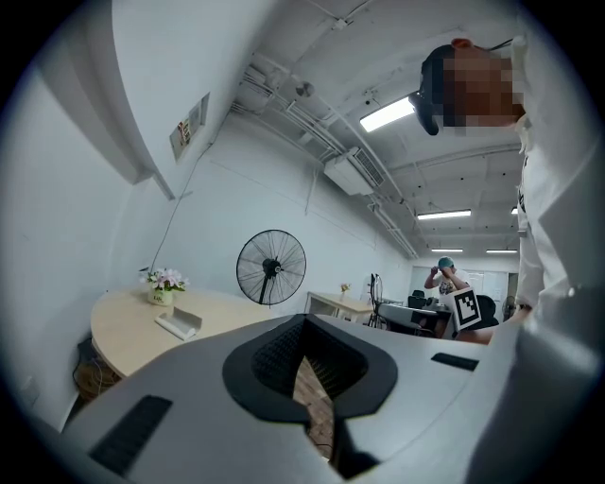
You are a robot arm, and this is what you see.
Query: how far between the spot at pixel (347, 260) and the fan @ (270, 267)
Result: around 2.36 m
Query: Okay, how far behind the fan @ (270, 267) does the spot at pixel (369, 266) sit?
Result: around 2.60 m
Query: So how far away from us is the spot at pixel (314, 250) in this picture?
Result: around 2.70 m
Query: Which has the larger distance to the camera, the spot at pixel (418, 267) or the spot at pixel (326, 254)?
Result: the spot at pixel (418, 267)
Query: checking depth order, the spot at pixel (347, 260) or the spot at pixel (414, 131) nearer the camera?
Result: the spot at pixel (414, 131)
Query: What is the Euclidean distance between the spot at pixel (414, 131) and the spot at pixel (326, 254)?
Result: around 2.85 m
